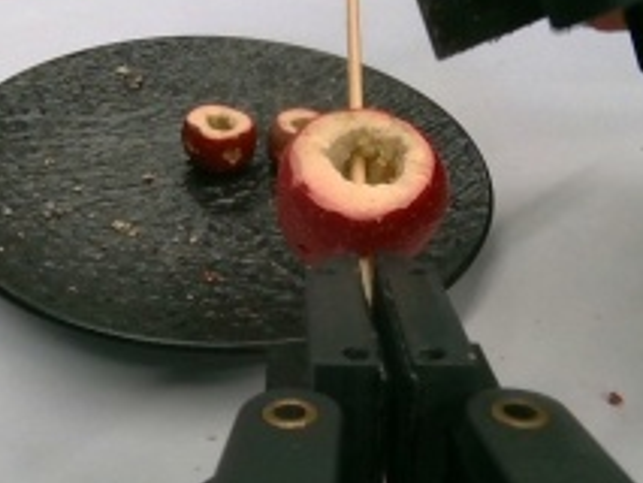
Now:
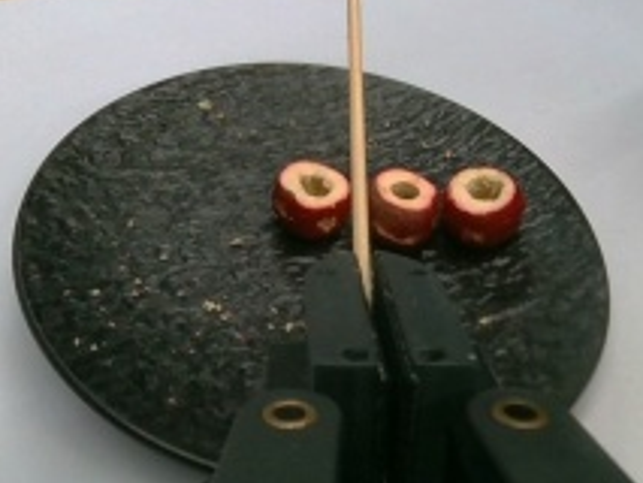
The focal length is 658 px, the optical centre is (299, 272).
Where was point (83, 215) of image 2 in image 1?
[0, 153]
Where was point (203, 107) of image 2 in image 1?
[122, 71]
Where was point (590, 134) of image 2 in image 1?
[492, 96]
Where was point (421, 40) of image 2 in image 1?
[336, 28]
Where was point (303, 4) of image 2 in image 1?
[226, 2]
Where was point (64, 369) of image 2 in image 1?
out of view
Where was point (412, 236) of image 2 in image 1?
hidden
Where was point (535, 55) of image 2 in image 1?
hidden
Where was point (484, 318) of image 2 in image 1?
hidden
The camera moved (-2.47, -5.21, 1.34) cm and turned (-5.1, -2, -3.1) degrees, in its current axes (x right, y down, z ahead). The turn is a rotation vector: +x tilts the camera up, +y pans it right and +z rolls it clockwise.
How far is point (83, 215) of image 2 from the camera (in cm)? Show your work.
In image 1: (0, 153)
Lens distortion: small
With the camera's turn undone = (0, 153) rotated by (5.1, 2, 3.1) degrees = (30, 78)
Shift in y = 78 - 215 = -137 px
Pixels from centre = 78 - 272 = -194 px
Depth = (focal length * move down - pixels from centre * move ahead) / shift = (658 * (-5.21) - (-194) * 1.34) / (-137) = (-3428.18 - (-259.96)) / (-137) = -3168.22 / (-137) = 23.1 cm
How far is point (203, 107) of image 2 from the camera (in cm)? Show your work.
In image 1: (122, 71)
Lens distortion: small
With the camera's turn undone = (122, 71) rotated by (5.1, 2, 3.1) degrees = (154, -2)
Shift in y = -2 - 107 = -109 px
Pixels from centre = -2 - 272 = -274 px
Depth = (focal length * move down - pixels from centre * move ahead) / shift = (658 * (-5.21) - (-274) * 1.34) / (-109) = (-3428.18 - (-367.16)) / (-109) = -3061.02 / (-109) = 28.1 cm
